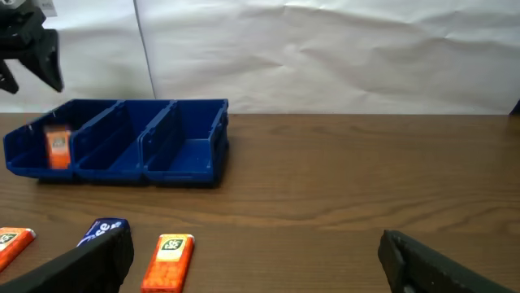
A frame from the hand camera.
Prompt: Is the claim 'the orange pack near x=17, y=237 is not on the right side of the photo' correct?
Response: yes

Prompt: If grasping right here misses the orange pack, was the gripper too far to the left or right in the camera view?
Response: right

